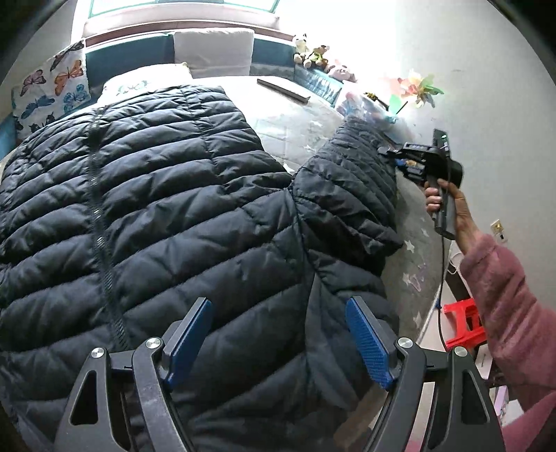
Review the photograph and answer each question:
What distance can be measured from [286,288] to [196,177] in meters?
0.152

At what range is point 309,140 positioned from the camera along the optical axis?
431 mm

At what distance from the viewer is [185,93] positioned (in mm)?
305

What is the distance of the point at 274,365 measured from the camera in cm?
14.9

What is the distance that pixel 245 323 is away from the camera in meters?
0.160

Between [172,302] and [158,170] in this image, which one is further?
[158,170]

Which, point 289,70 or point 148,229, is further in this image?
point 289,70

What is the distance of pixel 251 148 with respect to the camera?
0.925 feet

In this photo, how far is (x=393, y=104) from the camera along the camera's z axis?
1240mm

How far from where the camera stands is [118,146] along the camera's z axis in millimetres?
205

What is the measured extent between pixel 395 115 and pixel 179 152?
1.733 meters

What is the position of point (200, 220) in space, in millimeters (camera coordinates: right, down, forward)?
(-75, -21, 198)

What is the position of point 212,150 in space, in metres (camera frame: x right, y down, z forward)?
(-0.085, -0.118, 0.250)

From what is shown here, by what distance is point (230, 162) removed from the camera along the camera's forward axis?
0.249 metres

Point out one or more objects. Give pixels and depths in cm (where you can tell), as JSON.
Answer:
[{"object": "butterfly-print pillow", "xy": [48, 93]}, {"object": "flat dark strip", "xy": [283, 90], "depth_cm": 54.3}, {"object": "red plastic stool", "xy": [466, 323]}, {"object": "white cushion", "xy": [213, 52]}, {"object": "bed", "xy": [306, 118], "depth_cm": 49.2}, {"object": "fuzzy pink sleeve", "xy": [511, 306]}]

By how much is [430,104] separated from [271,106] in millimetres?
1501

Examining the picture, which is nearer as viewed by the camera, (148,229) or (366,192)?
(148,229)

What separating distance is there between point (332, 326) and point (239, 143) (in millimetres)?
254
